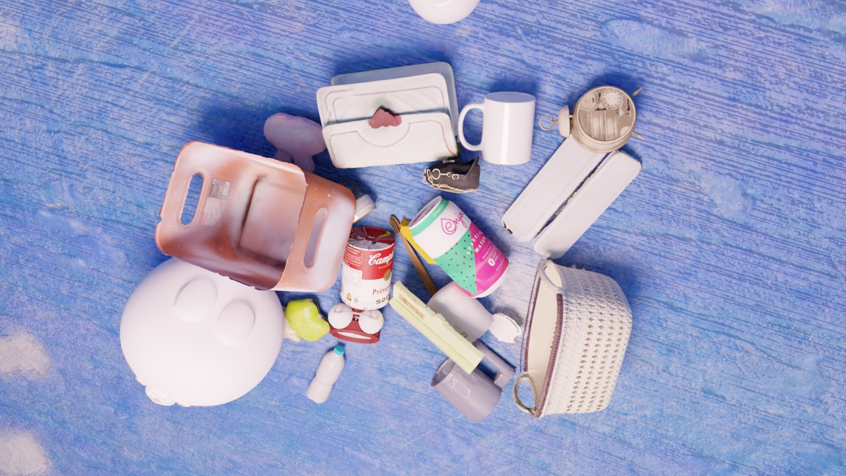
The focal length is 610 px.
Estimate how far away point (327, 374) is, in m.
1.159
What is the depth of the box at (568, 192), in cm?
94.2
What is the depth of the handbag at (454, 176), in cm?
91.8
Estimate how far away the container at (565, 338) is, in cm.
97.4
